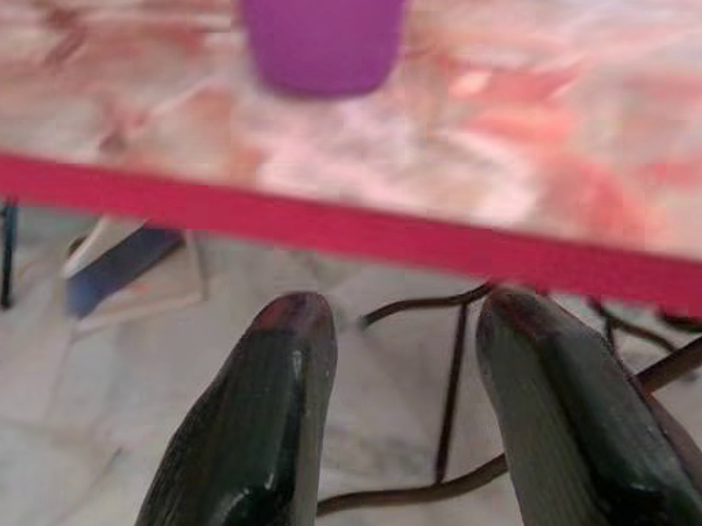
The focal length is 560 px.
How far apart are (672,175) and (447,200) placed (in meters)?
0.074

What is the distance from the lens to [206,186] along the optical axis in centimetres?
17.8

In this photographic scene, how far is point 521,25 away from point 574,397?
0.278m

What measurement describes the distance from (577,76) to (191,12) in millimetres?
207

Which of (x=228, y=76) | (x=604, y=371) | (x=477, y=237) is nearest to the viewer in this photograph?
(x=604, y=371)

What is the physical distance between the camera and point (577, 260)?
157 mm

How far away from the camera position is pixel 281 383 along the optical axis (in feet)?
0.216

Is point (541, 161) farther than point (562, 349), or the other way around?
point (541, 161)

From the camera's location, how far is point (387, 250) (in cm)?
17.6

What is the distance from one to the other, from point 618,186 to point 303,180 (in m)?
0.095

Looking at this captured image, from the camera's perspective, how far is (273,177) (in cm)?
17.1

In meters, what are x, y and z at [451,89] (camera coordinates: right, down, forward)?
(0.041, -0.069, 0.220)

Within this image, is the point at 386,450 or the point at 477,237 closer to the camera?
the point at 477,237

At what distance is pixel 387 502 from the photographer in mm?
792

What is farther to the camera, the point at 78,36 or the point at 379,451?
the point at 379,451

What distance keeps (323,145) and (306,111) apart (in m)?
0.029

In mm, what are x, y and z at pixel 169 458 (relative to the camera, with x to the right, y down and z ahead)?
(-20, 22, 62)

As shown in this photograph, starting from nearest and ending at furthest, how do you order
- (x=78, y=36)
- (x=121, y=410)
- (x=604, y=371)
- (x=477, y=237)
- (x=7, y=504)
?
(x=604, y=371) < (x=477, y=237) < (x=78, y=36) < (x=7, y=504) < (x=121, y=410)

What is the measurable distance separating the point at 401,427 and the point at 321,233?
0.844 m

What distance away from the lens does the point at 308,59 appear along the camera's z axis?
0.209m

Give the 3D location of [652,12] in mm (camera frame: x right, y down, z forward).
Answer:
(177, -147, 318)

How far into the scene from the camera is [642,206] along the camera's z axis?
0.155 metres

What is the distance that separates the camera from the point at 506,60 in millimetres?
247
